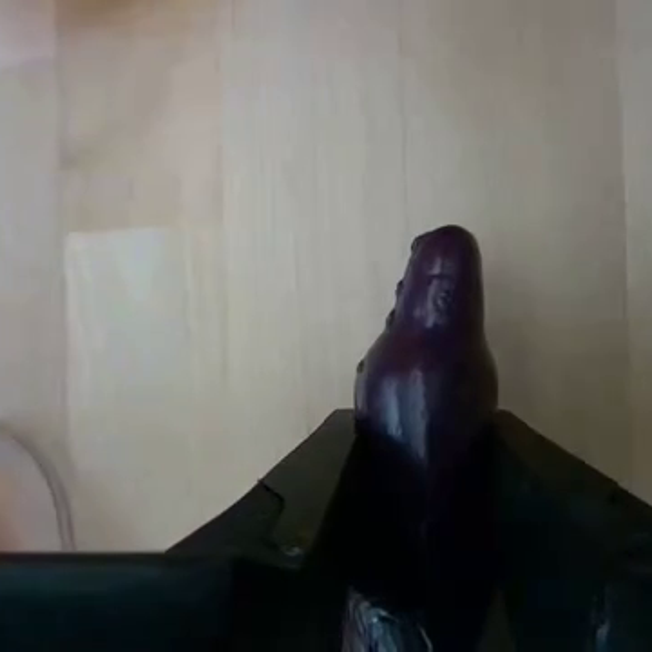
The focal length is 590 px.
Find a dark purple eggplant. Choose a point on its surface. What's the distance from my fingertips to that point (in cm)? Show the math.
Where the fingertips would meet: at (427, 434), depth ≈ 11.0 cm
Dark purple eggplant: at (426, 373), depth ≈ 9.0 cm
Forward = object depth − fingertip depth = 9.0 − 11.0 = -2.0 cm
Right of the fingertips ≈ -0.2 cm
Down from the fingertips ≈ -1.3 cm
Distance = √(forward² + right² + down²) = √((-2.0)² + (-0.2)² + (-1.3)²) = 2.4 cm
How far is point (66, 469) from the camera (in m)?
0.16
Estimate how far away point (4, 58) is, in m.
0.16
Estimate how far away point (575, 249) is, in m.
0.12
